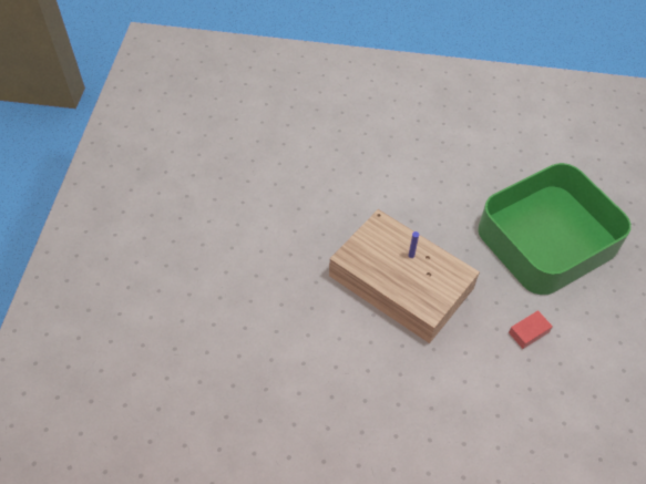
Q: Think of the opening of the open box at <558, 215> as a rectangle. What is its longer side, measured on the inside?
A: about 19 cm
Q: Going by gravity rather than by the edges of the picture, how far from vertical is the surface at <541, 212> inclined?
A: about 90°
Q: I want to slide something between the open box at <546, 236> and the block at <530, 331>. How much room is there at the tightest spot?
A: about 4 cm
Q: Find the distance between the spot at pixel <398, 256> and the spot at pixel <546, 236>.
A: about 27 cm
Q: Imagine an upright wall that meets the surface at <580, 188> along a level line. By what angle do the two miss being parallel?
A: about 0°
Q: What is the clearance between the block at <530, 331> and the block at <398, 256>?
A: about 8 cm
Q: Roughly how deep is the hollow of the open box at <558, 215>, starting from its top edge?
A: about 6 cm
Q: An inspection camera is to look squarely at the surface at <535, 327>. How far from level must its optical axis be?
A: about 89°
